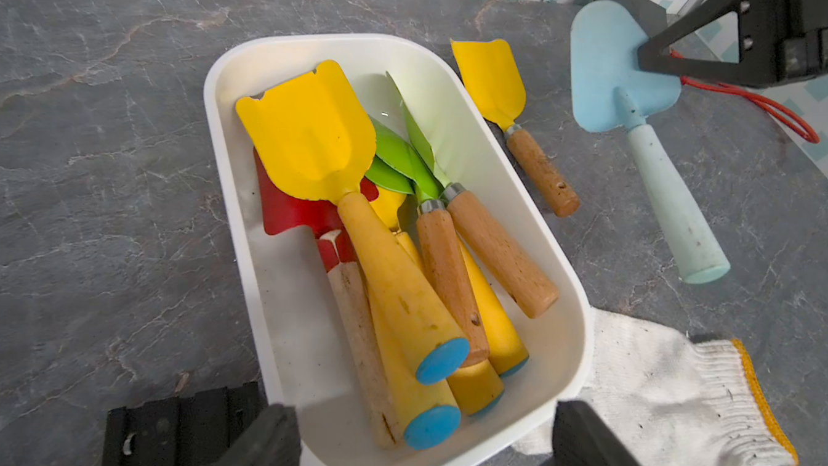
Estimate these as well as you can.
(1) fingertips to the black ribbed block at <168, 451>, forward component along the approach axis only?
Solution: 46mm
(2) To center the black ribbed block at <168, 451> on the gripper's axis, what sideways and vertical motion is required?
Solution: Left: 105mm; down: 79mm
